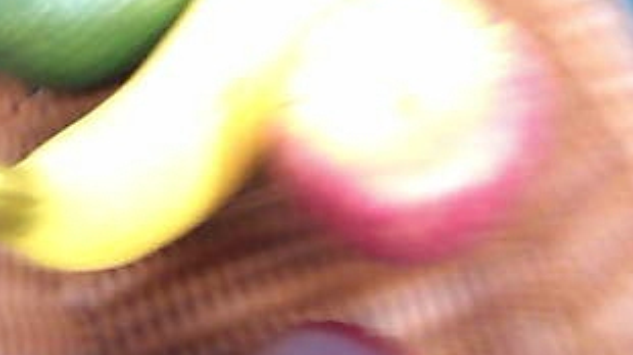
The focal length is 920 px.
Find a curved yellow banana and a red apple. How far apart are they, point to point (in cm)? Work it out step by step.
Curved yellow banana: pixel (141, 168), depth ≈ 22.7 cm
Red apple: pixel (413, 125), depth ≈ 21.8 cm
Difference across the image ≈ 6.7 cm
Depth difference = 22.7 − 21.8 = 0.9 cm
Total distance = √(difference across the image² + depth difference²) = √(6.7² + 0.9²) = 6.8 cm
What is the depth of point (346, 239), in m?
0.231
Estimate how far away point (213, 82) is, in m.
0.243
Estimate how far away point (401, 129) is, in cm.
21.8
